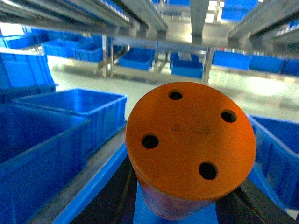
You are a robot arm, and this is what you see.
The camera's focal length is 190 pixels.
The orange cap @ <191, 145> width? No need to be exact. Write numbers in words. Five centimetres
For this image, determine the depth of the orange cap @ <191, 145>. No need to be exact. Write numbers in words. Six centimetres
